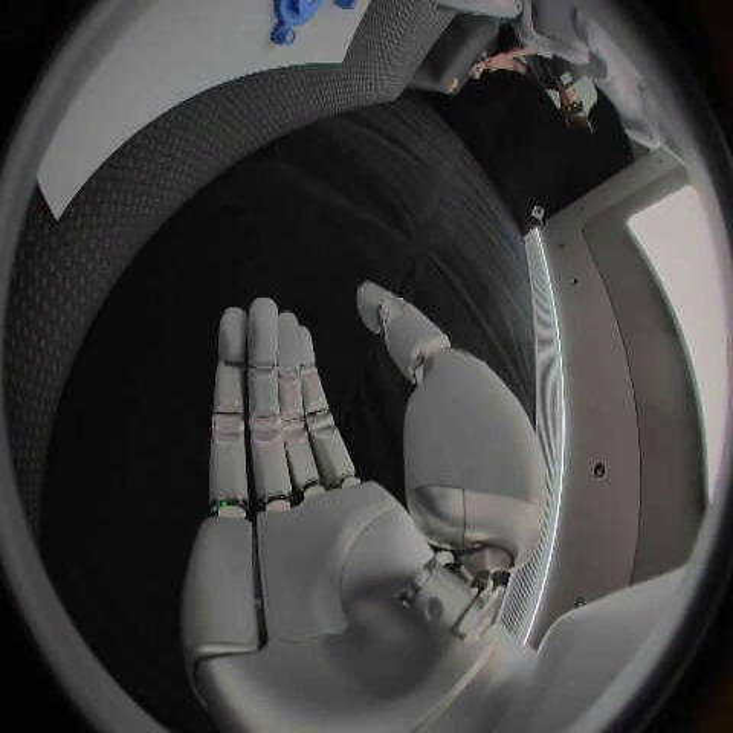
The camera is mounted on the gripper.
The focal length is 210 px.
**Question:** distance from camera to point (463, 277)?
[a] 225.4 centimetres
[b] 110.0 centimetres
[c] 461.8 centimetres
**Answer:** b

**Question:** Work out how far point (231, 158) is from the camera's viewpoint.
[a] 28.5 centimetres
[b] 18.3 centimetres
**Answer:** b

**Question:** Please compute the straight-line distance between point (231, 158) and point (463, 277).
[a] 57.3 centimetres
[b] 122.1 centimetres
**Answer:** b

